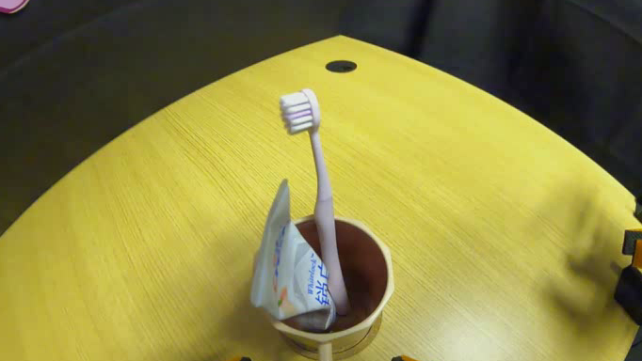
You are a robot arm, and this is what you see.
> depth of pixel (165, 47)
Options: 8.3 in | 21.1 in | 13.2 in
13.2 in
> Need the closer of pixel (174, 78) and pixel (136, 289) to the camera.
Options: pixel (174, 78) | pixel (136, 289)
pixel (136, 289)
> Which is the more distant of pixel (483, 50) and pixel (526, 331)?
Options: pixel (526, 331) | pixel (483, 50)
pixel (483, 50)
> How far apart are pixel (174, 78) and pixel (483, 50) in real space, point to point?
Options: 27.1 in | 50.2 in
27.1 in
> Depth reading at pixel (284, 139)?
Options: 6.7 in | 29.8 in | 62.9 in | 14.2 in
14.2 in
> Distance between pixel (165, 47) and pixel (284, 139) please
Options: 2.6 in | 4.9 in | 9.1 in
9.1 in
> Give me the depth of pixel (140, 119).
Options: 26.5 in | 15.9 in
15.9 in
